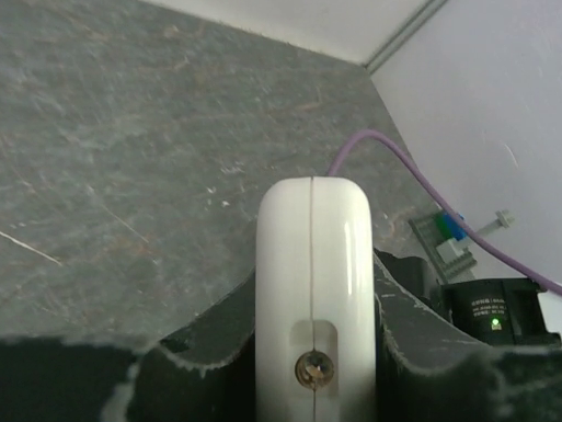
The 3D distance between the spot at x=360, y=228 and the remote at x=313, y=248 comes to 0.9 cm.
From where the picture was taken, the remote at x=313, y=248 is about 7.4 cm away.
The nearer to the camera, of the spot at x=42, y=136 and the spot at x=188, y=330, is the spot at x=188, y=330.
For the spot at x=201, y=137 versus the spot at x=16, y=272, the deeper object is the spot at x=201, y=137.
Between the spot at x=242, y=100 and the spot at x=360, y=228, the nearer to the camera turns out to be the spot at x=360, y=228.
